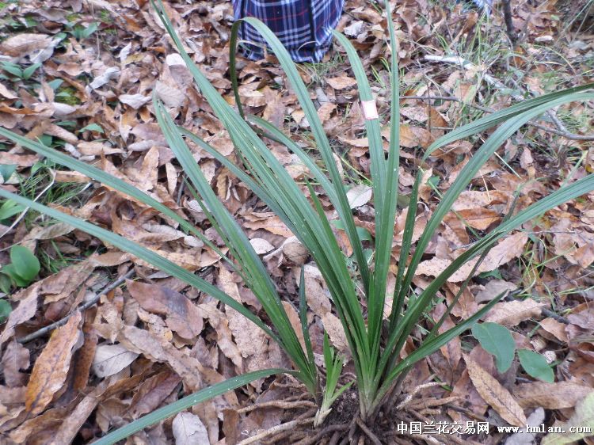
How far is the exposed root at (276, 431) from where the picture was taken?
(A) 1988 millimeters
(B) 511 millimeters
(C) 259 millimeters
(D) 1008 millimeters
Answer: (B)
How far is the small green plant at (507, 351) from where the picture was taken?
(A) 1864 millimeters
(B) 291 millimeters
(C) 1003 millimeters
(D) 540 millimeters
Answer: (D)
How far is the curled dry leaf at (486, 264) from where the picture was taken?
(A) 336 millimeters
(B) 479 millimeters
(C) 683 millimeters
Answer: (C)
How far is the spot at (91, 62) from where the picture was taken?
(A) 634 millimeters
(B) 2194 millimeters
(C) 959 millimeters
(D) 1450 millimeters
Answer: (C)
How far is the spot at (59, 304) from where the picture was taken?
(A) 641 millimeters
(B) 1027 millimeters
Answer: (A)
How far is the twig at (80, 308) from where the picture was taken?
(A) 1150 millimeters
(B) 2072 millimeters
(C) 355 millimeters
(D) 639 millimeters
Answer: (D)
